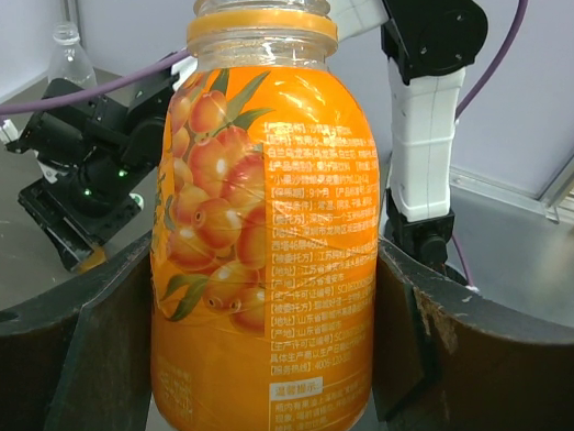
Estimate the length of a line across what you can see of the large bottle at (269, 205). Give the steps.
Real size: about 5.4 cm
Endpoints: (157, 201), (377, 210)
Size in pixels = sqrt((377 - 157)^2 + (210 - 201)^2) = 220 px
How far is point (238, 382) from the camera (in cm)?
9.3
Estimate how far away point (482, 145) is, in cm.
79.5
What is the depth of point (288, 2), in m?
0.104
